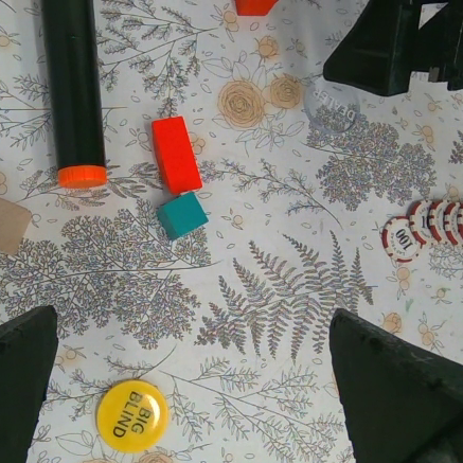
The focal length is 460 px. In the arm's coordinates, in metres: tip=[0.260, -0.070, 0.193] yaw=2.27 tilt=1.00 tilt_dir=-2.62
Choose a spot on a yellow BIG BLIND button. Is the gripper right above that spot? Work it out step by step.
Yellow BIG BLIND button: at (132, 410)
Going straight down, the gripper lands at: (122, 311)
Offset right in the picture ≈ 0.009 m
Offset up in the picture ≈ -0.069 m
Picture right, in the arm's axes = (cos(yaw), sin(yaw)) = (cos(2.27), sin(2.27)) = (-0.644, 0.765)
Picture up, in the arm's axes = (-sin(yaw), cos(yaw)) = (-0.765, -0.644)
Move = offset right × picture right + offset up × picture up = 0.009 × (-0.644, 0.765) + (-0.069) × (-0.765, -0.644) = (0.047, 0.051) m
New position = tip + move = (0.260, -0.070) + (0.047, 0.051) = (0.307, -0.019) m
Length of the move = √(0.047² + 0.051²) = 0.069 m
Lined up (within 0.02 m)? 0.069 ≥ 0.02, so no
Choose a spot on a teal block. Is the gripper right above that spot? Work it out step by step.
Teal block: at (179, 214)
Going straight down, the gripper lands at: (122, 311)
Offset right in the picture ≈ 0.035 m
Offset up in the picture ≈ 0.067 m
Picture right, in the arm's axes = (cos(yaw), sin(yaw)) = (cos(2.27), sin(2.27)) = (-0.644, 0.765)
Picture up, in the arm's axes = (-sin(yaw), cos(yaw)) = (-0.765, -0.644)
Move = offset right × picture right + offset up × picture up = 0.035 × (-0.644, 0.765) + 0.067 × (-0.765, -0.644) = (-0.074, -0.016) m
New position = tip + move = (0.260, -0.070) + (-0.074, -0.016) = (0.186, -0.086) m
Length of the move = √((-0.074)² + (-0.016)²) = 0.076 m
Lined up (within 0.02 m)? 0.076 ≥ 0.02, so no
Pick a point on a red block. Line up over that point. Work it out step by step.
Red block: at (173, 150)
Going straight down, the gripper lands at: (122, 311)
Offset right in the picture ≈ 0.032 m
Offset up in the picture ≈ 0.114 m
Picture right, in the arm's axes = (cos(yaw), sin(yaw)) = (cos(2.27), sin(2.27)) = (-0.644, 0.765)
Picture up, in the arm's axes = (-sin(yaw), cos(yaw)) = (-0.765, -0.644)
Move = offset right × picture right + offset up × picture up = 0.032 × (-0.644, 0.765) + 0.114 × (-0.765, -0.644) = (-0.108, -0.049) m
New position = tip + move = (0.260, -0.070) + (-0.108, -0.049) = (0.152, -0.119) m
Length of the move = √((-0.108)² + (-0.049)²) = 0.119 m
Lined up before moving (within 0.02 m)? 0.119 ≥ 0.02, so no
